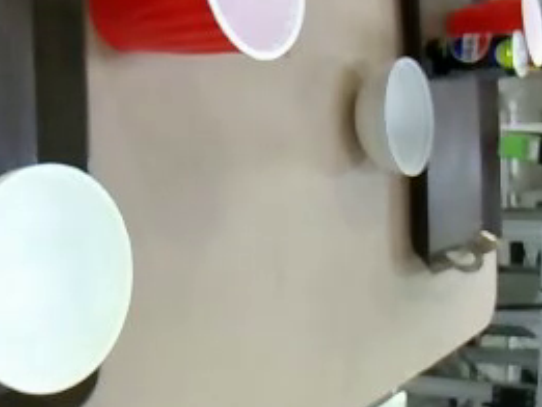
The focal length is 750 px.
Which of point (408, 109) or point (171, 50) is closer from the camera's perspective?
point (171, 50)

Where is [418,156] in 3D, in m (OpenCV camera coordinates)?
(0.149, -0.048, 0.752)

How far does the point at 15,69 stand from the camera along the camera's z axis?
1.302 feet

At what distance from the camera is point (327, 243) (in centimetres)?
68.9

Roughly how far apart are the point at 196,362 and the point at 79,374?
17.5cm

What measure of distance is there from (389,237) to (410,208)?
64 millimetres

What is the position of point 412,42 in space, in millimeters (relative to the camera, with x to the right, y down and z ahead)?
(163, -184, 843)

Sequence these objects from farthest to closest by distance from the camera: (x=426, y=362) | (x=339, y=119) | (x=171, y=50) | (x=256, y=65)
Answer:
(x=426, y=362) > (x=339, y=119) > (x=256, y=65) > (x=171, y=50)

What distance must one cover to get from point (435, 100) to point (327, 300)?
0.33 meters

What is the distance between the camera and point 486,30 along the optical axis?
87.3 cm

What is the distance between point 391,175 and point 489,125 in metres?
0.32

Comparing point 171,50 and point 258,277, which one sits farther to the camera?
point 258,277

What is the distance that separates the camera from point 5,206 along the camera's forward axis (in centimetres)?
33.5

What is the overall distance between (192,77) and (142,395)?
0.736 feet

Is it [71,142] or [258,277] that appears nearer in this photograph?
[71,142]

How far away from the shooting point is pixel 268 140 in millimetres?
611

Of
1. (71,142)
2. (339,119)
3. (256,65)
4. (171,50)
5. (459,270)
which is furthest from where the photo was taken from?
(459,270)

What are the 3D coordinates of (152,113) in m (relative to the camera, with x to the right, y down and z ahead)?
(-0.078, -0.061, 0.496)

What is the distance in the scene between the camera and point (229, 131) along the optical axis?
1.855 feet

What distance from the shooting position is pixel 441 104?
3.001 feet

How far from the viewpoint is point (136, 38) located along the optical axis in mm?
442

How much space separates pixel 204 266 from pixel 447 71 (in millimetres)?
468

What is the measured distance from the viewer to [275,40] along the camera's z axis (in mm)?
435
